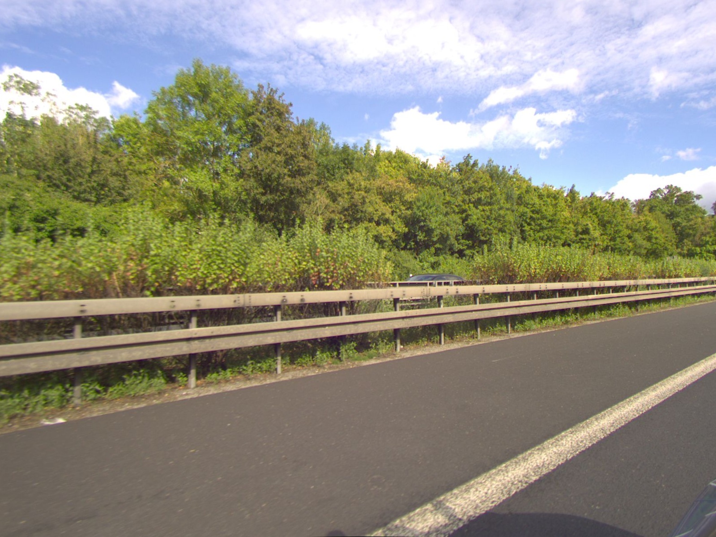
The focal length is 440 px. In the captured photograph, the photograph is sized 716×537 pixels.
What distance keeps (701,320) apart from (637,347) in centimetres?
629

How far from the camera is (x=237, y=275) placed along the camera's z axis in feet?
21.7

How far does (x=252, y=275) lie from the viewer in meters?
6.60

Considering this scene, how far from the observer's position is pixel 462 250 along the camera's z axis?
44796 mm

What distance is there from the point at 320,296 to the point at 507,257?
6.32m

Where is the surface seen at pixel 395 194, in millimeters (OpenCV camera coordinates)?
(3006, -5658, 35416)

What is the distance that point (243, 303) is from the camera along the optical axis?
6.45m

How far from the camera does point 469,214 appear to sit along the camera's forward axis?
4077cm

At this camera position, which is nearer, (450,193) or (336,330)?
(336,330)

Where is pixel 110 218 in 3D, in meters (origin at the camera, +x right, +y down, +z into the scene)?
(-12.81, -2.49, 23.23)

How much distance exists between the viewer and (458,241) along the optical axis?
38.6 m

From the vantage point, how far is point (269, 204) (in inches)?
1129

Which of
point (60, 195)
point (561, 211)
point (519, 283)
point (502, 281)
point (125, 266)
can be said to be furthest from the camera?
point (561, 211)

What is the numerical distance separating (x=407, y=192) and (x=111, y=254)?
1283 inches

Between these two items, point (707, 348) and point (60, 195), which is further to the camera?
point (60, 195)

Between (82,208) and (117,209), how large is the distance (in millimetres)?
4502

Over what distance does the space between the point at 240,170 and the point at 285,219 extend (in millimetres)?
4765

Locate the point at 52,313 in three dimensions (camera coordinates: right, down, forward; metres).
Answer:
(-3.37, 0.48, 4.99)

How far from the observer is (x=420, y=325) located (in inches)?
381

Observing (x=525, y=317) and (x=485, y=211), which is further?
(x=485, y=211)

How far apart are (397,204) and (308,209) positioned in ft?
31.6

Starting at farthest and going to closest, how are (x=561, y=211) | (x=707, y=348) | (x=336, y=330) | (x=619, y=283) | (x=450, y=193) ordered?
(x=561, y=211) → (x=450, y=193) → (x=619, y=283) → (x=707, y=348) → (x=336, y=330)

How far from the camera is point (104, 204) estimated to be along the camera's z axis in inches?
1126
